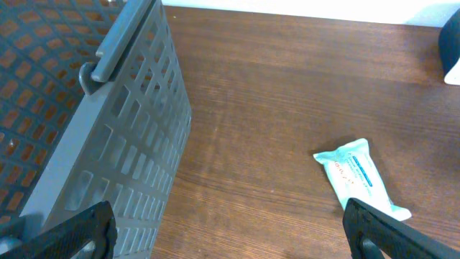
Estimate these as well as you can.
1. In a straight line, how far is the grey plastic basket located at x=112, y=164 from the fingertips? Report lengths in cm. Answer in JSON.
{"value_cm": 13.9}
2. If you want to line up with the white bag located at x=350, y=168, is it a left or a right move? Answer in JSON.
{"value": "right"}
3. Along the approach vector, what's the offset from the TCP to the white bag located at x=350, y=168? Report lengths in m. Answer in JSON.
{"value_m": 0.216}
